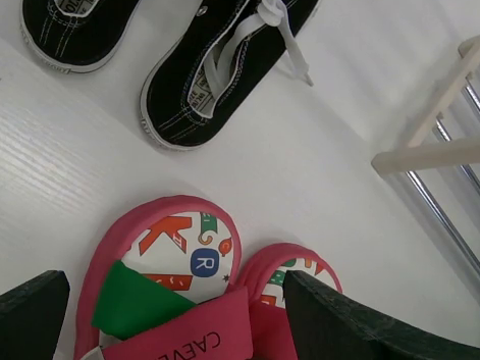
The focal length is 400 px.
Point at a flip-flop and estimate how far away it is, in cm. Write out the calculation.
Location: (168, 259)
Opposite edges: (77, 329), (251, 350)
Size in the image = √((251 − 77)² + (350 − 329)²) = 175 px
Actual size ≈ 12.0 cm
Distance = focal length × actual size ÷ size in the image = 400 × 12.0 ÷ 175 = 27.4 cm
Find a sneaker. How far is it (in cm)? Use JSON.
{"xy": [243, 28], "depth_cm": 25.5}
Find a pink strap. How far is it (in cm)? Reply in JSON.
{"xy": [172, 357], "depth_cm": 23.8}
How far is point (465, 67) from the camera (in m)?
0.377
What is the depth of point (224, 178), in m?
0.326
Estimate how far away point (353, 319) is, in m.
0.094
